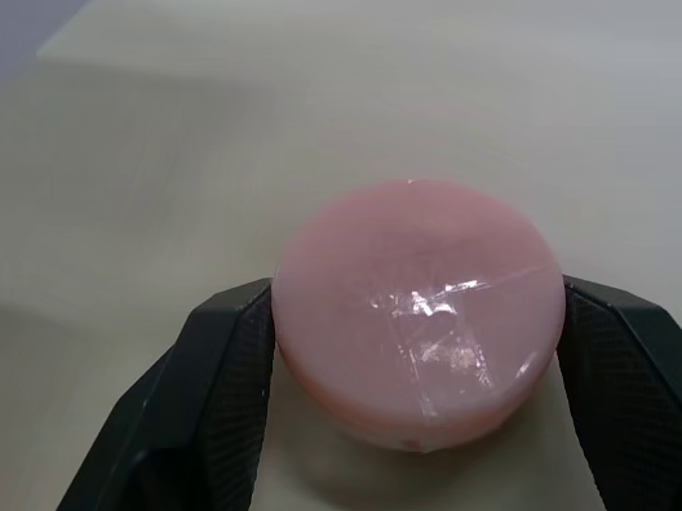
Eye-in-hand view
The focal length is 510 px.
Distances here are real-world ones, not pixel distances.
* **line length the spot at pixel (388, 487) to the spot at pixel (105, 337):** 6cm
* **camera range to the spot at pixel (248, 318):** 8cm
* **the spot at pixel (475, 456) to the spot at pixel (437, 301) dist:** 3cm
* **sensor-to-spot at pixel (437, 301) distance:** 9cm
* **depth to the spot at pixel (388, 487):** 8cm
